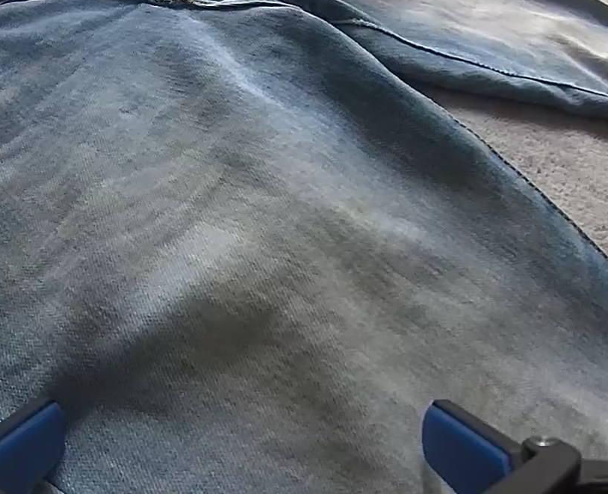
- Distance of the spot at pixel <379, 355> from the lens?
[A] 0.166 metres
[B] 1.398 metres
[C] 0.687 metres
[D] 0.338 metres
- A
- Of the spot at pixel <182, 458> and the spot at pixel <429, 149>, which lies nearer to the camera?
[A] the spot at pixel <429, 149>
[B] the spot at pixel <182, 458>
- B
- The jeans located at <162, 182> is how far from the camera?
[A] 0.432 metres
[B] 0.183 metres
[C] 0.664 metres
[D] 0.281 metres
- B
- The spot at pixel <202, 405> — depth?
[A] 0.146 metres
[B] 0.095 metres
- A
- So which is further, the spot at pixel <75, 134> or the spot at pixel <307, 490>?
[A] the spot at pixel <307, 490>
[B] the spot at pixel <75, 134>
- B
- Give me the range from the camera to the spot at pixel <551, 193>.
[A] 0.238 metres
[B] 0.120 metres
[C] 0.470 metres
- A
